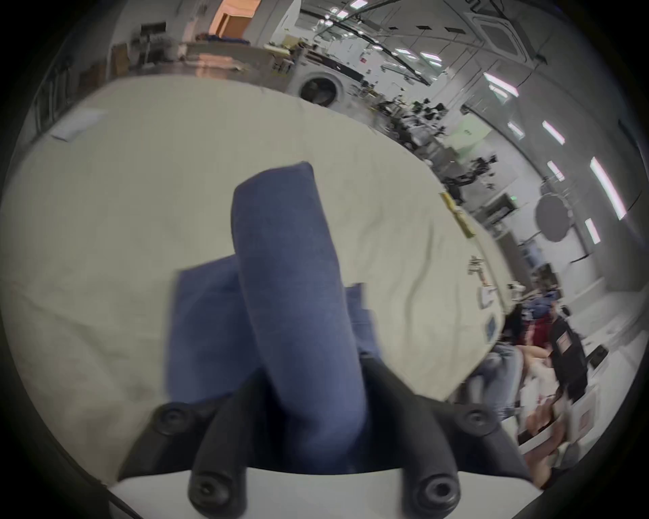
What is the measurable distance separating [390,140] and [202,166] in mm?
1021

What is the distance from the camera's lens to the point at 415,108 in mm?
4093

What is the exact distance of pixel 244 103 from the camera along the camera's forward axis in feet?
1.360

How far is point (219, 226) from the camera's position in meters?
0.217

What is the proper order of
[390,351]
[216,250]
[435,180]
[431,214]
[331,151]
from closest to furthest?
[216,250], [390,351], [331,151], [431,214], [435,180]

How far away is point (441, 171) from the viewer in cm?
430.9

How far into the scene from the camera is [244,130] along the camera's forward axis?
1.112 feet

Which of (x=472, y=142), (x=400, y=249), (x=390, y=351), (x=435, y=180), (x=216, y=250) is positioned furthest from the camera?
(x=472, y=142)

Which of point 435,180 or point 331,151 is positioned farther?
point 435,180

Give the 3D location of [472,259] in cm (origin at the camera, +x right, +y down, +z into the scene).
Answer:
(62.5, -0.3, 66.1)

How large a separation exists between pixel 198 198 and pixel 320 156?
12.17 inches

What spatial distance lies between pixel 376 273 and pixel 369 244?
0.198 ft

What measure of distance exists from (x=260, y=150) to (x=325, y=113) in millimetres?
529

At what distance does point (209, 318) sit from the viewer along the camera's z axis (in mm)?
163

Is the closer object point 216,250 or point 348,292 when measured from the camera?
point 216,250

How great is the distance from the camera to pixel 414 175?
2.443 feet

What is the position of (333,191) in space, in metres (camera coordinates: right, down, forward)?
(0.017, -0.137, 0.370)

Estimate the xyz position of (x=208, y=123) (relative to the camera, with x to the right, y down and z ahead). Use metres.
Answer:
(-0.257, -0.301, 0.299)

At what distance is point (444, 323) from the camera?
362 mm

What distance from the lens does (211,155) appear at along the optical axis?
263mm

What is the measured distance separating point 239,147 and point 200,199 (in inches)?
6.21

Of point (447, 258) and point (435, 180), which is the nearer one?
point (447, 258)

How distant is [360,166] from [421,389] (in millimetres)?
553
